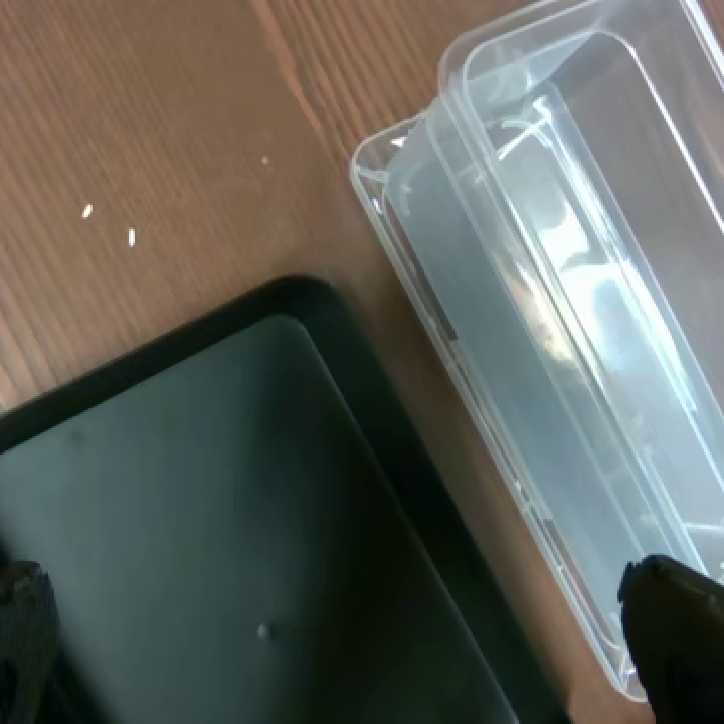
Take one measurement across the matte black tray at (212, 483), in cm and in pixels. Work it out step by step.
Actual size ≈ 19.0 cm
Opposite edges: (51, 689), (441, 484)
Size in the image = √((441 - 51)² + (689 - 484)²) = 441 px
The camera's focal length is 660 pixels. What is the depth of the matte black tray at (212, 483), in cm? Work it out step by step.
Depth = focal length · actual size / size in the image = 660 · 19.0 / 441 = 28.4 cm
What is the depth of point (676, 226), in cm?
33.0
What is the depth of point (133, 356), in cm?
27.7
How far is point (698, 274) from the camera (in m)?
0.332
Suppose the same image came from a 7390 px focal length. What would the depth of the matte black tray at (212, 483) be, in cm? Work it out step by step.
Depth = focal length · actual size / size in the image = 7390 · 19.0 / 441 = 318.4 cm
